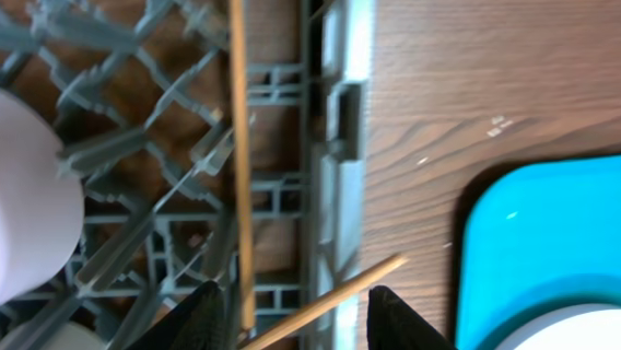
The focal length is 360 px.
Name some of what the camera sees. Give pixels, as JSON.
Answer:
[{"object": "slanted chopstick", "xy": [323, 306]}, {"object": "straight chopstick", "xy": [237, 140]}]

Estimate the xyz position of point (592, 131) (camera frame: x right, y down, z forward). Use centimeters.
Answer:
(19.8, -3.0, 25.5)

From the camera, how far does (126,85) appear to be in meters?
0.211

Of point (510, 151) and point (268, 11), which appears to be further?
point (510, 151)

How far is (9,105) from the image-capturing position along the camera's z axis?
159mm

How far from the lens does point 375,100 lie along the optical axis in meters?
0.232

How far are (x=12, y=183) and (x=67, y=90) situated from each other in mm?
62

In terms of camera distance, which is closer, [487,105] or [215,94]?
[215,94]

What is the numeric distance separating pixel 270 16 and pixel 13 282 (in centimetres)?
18.6

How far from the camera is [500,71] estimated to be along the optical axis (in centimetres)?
23.6

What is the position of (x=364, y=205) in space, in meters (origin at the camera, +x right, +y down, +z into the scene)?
(0.038, 0.021, 0.251)

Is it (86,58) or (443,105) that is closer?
(86,58)

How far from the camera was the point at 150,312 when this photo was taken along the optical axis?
208 millimetres

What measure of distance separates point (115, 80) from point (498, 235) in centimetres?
28.1

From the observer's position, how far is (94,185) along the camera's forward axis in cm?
20.4

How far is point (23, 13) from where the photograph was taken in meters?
0.192

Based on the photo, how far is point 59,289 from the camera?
220mm

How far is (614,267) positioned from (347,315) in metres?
0.262
